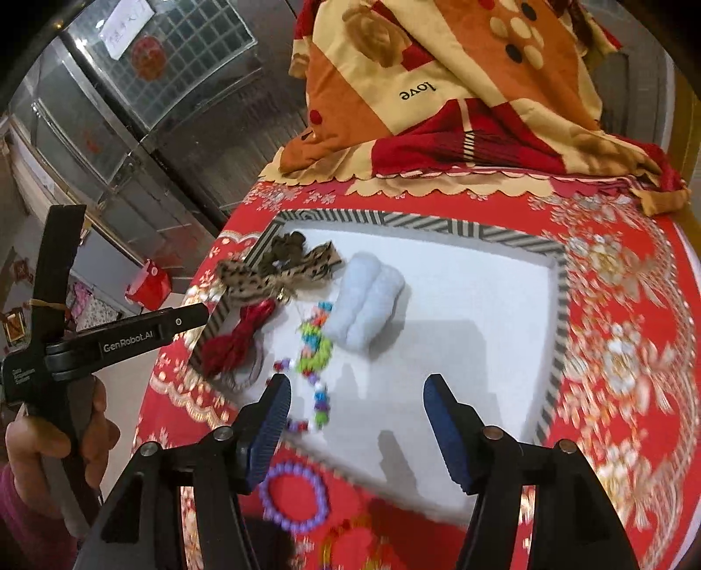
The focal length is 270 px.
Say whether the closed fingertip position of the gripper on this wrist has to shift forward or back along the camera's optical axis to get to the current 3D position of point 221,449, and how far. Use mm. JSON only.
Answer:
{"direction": "back", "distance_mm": 62}

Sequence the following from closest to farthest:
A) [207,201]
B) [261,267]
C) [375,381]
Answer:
[375,381]
[261,267]
[207,201]

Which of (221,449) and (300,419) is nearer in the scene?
(221,449)

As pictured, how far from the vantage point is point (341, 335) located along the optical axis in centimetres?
21.6

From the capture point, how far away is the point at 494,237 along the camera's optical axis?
21.4 centimetres

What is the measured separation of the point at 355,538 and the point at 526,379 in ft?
0.604

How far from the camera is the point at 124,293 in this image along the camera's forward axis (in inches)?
77.48

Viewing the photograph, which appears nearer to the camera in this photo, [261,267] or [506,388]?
[506,388]

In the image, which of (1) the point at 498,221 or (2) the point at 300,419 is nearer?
(2) the point at 300,419

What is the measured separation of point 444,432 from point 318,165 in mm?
435

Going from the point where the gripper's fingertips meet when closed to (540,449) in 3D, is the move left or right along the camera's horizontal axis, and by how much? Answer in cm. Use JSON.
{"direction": "right", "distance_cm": 6.1}

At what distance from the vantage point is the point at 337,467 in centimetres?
18.0

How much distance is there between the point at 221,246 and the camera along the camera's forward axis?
0.402 meters

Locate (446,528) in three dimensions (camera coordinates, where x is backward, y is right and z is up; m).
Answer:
(-0.142, 0.069, -0.160)

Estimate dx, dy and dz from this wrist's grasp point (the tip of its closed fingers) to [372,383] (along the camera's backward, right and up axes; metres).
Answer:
(-0.088, 0.014, -0.024)

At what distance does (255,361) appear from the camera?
0.259m

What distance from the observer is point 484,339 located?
201mm

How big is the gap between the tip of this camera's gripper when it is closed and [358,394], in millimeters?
94

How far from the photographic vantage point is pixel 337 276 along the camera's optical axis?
28.3 centimetres

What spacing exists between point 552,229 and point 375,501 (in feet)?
1.020

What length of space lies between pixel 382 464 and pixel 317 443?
58 mm

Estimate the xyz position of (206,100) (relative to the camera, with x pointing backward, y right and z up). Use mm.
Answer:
(-531, -439, 630)

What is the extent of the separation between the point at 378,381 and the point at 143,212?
172.2 cm

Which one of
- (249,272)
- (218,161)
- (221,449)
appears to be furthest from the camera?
(218,161)

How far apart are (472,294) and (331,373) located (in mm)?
142

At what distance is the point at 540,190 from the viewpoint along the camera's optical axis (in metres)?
0.248

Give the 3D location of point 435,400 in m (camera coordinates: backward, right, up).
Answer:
(-0.102, 0.033, -0.036)
